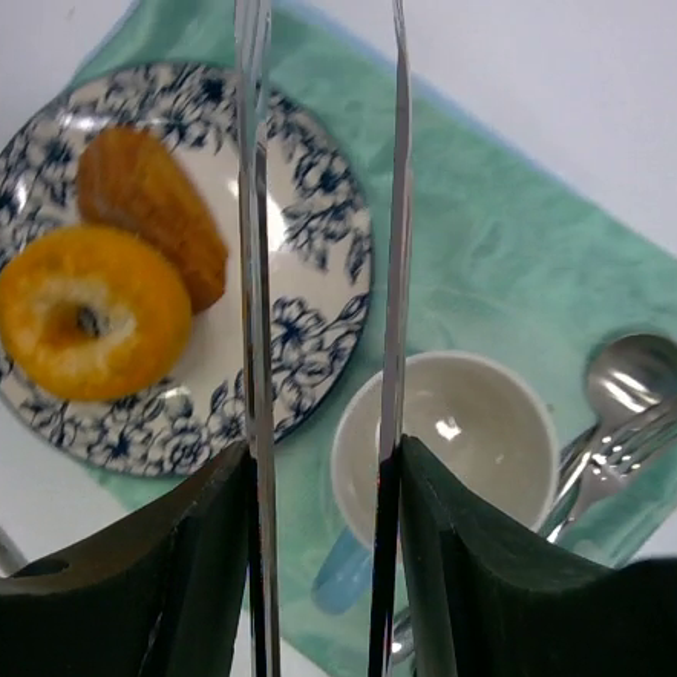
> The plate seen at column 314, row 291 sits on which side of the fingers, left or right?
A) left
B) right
A)
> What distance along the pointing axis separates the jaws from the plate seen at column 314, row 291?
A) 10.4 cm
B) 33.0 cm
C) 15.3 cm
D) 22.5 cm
C)
